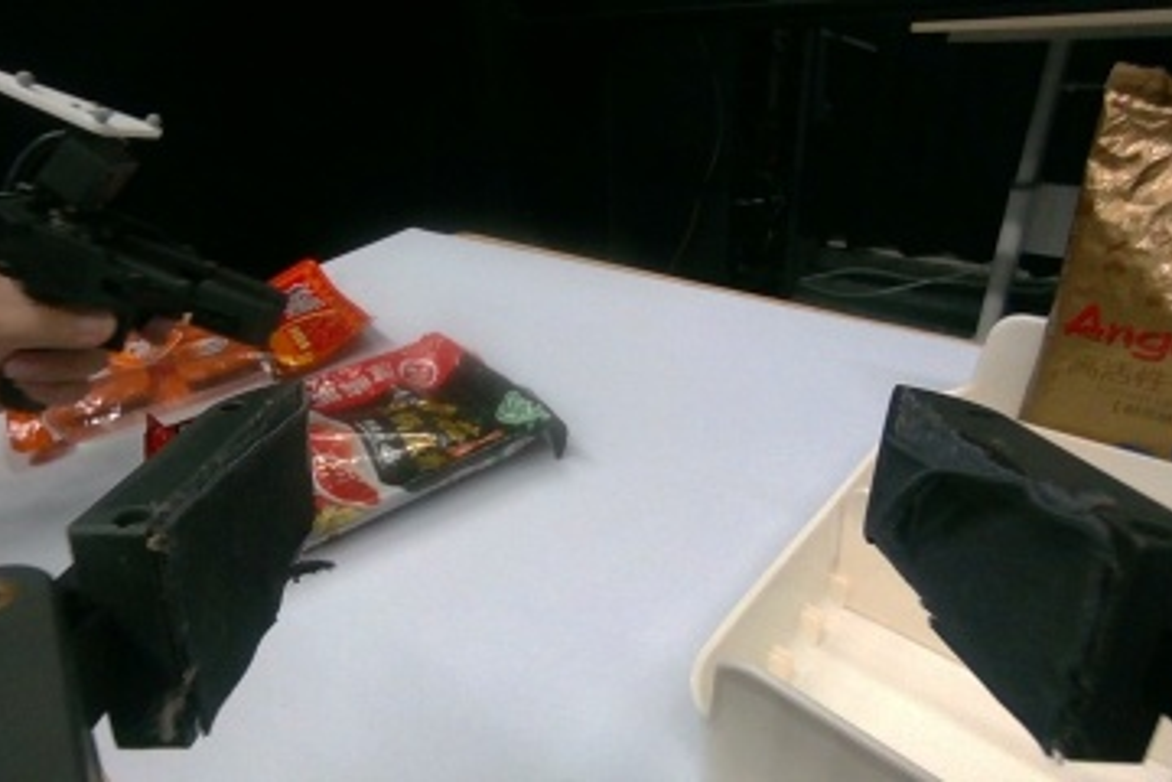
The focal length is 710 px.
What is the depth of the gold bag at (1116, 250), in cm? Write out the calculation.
Actual size ≈ 13.6 cm
Edge pixels: (1116, 66), (1116, 441)
Apparent size = 441 − 66 = 375 px
Depth = focal length × actual size ÷ apparent size = 710 × 13.6 ÷ 375 = 25.7 cm
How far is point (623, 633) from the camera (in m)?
0.293
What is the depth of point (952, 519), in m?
0.081
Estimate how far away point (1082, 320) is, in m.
0.264
